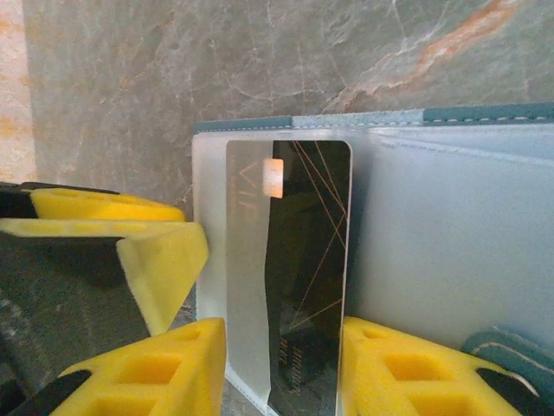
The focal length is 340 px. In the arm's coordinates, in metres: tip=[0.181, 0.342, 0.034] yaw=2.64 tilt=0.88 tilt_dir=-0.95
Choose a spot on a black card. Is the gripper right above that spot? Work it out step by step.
Black card: at (307, 261)
Going straight down, the gripper lands at: (293, 327)
Gap right in the image ≈ 0.005 m
Gap up in the image ≈ 0.021 m
Image right, in the arm's axes = (cos(yaw), sin(yaw)) = (cos(2.64), sin(2.64)) = (-0.877, 0.481)
Image up, in the arm's axes = (-sin(yaw), cos(yaw)) = (-0.481, -0.877)
Move = gap right · image right + gap up · image up = 0.005 · (-0.877, 0.481) + 0.021 · (-0.481, -0.877) = (-0.014, -0.016) m
Target = tip + move = (0.181, 0.342) + (-0.014, -0.016) = (0.167, 0.326) m
Length of the move = √((-0.014)² + (-0.016)²) = 0.021 m
Lined up (within 0.02 m)? 0.021 ≥ 0.02, so no
